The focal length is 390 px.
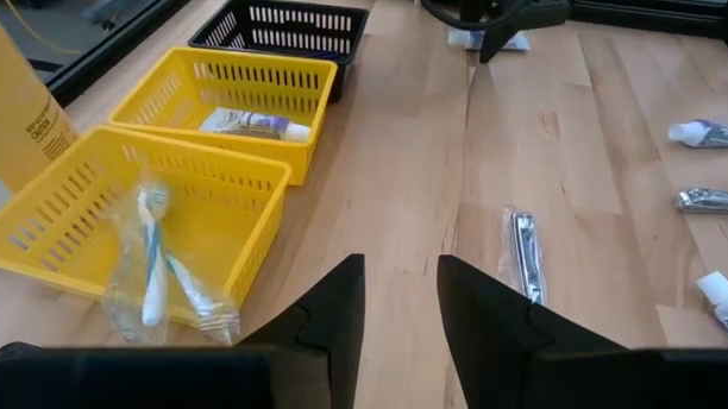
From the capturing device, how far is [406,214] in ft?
1.000

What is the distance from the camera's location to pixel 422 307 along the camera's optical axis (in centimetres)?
25.5

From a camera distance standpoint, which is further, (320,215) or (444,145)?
(444,145)

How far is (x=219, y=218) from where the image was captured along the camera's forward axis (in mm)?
293

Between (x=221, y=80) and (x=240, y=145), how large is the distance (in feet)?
0.404

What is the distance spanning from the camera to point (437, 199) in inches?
12.44

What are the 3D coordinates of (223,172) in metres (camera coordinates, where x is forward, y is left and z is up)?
(0.271, 0.099, 0.022)

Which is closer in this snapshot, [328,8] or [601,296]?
[601,296]

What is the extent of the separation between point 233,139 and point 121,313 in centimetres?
13.0

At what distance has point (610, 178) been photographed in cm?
33.8

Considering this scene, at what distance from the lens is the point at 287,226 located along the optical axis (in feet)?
0.966

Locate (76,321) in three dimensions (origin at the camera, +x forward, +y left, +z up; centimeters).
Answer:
(24.1, 18.1, -7.4)

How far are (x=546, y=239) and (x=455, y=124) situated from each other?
0.145 metres

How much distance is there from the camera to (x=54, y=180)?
0.829 ft

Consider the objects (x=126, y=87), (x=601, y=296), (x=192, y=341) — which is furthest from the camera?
(x=126, y=87)

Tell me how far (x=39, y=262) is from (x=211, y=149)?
12.8 cm

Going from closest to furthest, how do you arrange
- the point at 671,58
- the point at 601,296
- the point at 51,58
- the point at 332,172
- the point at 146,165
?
the point at 601,296 → the point at 146,165 → the point at 332,172 → the point at 671,58 → the point at 51,58

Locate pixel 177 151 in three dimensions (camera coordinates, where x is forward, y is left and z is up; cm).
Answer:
(26.6, 12.9, 3.7)

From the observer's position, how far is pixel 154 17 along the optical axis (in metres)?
0.476

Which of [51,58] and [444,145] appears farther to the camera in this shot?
[51,58]

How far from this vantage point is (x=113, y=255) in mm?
270

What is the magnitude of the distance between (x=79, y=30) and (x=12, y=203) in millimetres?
2553

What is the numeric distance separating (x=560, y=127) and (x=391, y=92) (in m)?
0.175
